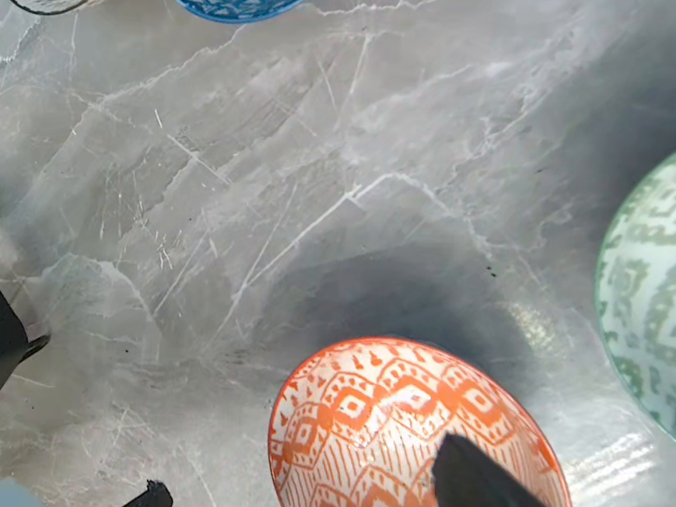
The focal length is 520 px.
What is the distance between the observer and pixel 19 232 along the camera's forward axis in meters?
0.352

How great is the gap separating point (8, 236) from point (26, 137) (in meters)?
0.076

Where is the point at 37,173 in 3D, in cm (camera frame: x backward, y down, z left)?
(-33.7, -5.2, 21.6)

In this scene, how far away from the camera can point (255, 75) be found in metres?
0.289

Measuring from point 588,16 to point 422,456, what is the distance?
0.192m

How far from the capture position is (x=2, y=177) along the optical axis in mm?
347

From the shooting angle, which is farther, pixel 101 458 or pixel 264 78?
pixel 101 458

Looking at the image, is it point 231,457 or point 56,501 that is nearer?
point 231,457

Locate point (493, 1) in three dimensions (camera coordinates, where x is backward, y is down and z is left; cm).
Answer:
(-25.9, -11.0, -6.8)

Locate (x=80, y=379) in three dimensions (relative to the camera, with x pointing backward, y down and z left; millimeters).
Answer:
(-361, 88, 185)

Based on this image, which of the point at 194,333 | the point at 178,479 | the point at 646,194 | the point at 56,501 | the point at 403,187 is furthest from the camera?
the point at 56,501

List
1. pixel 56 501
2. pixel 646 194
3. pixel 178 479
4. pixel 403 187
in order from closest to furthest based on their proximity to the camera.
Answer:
pixel 646 194
pixel 403 187
pixel 178 479
pixel 56 501

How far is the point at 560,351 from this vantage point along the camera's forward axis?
286 mm

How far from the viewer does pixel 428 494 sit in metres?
0.273

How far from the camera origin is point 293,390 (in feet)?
0.845

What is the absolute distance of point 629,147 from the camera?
263mm

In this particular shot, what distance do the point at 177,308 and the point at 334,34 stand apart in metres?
0.182

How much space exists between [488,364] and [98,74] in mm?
272

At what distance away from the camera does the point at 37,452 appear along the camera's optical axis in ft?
1.262

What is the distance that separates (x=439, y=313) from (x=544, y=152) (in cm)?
8.6

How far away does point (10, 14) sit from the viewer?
31.7 cm

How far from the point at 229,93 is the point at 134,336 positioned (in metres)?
0.166

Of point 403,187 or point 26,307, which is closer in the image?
point 403,187
